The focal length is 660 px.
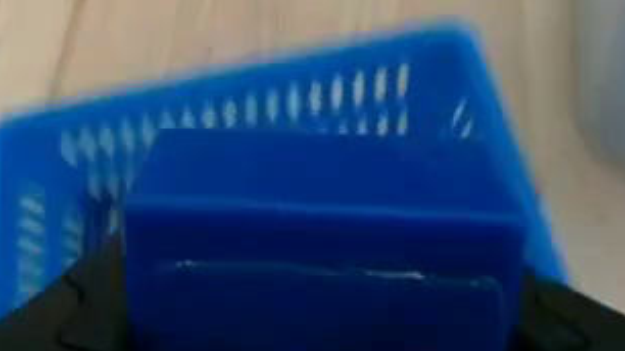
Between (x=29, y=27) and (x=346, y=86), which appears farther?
(x=29, y=27)

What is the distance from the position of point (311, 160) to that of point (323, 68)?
134mm

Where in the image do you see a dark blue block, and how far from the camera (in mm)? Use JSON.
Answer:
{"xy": [321, 278], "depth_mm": 62}

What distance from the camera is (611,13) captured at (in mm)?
197

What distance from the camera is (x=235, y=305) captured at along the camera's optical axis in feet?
0.207

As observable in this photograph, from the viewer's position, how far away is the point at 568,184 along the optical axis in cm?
23.8

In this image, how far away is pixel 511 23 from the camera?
26.5cm

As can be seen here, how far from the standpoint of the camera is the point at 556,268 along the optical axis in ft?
0.556

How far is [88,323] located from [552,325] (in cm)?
4.4

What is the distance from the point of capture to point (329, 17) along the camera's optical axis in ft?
0.896

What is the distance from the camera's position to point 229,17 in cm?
27.7

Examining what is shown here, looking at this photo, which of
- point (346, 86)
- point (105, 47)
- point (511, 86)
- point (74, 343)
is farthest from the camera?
point (105, 47)

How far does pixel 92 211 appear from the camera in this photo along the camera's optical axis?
23.1cm

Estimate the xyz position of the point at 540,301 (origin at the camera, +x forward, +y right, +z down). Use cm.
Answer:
(7.3, 2.3, 1.3)

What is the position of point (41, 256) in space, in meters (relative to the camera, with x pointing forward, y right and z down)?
(0.203, -0.086, 0.026)

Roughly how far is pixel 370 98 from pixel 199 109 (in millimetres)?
55

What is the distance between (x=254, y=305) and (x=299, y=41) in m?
0.217

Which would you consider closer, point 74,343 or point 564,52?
point 74,343
